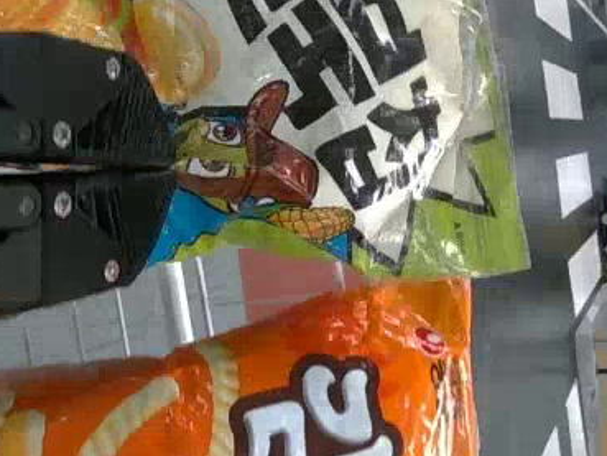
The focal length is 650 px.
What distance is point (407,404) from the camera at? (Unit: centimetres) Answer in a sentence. In camera coordinates, point (407,404) has a depth of 24.0 centimetres.
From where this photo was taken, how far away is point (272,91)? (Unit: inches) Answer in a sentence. In camera coordinates, point (272,91) has a depth of 8.3 inches.
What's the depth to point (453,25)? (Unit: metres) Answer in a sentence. From the viewpoint of this photo, point (453,25) is 0.230 metres away.
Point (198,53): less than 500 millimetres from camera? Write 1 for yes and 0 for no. 1
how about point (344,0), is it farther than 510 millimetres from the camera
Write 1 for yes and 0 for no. 0
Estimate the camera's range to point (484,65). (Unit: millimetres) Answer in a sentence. From the lens, point (484,65) is about 233 millimetres away.
